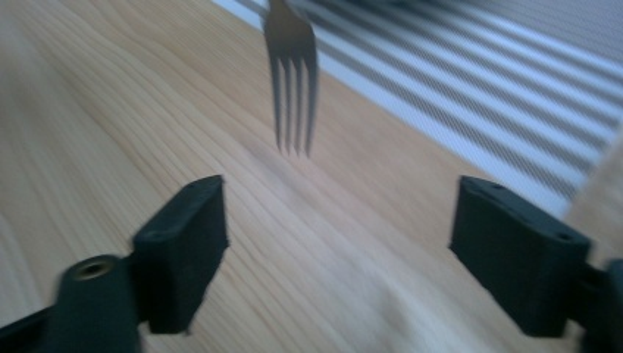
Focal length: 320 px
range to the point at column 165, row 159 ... 7.4 inches
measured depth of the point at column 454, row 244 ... 3.8 inches
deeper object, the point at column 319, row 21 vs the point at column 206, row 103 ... the point at column 319, row 21
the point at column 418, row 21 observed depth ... 10.4 inches
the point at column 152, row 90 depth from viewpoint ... 8.8 inches
